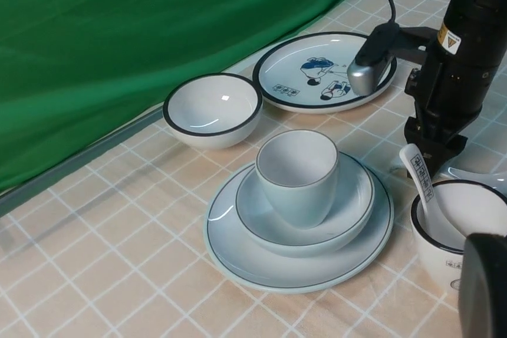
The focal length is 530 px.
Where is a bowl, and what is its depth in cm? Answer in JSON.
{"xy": [213, 105], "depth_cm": 64.3}
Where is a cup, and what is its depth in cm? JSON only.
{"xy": [297, 157], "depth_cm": 49.3}
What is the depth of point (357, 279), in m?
0.463
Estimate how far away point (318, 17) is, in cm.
86.3
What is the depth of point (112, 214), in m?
0.561
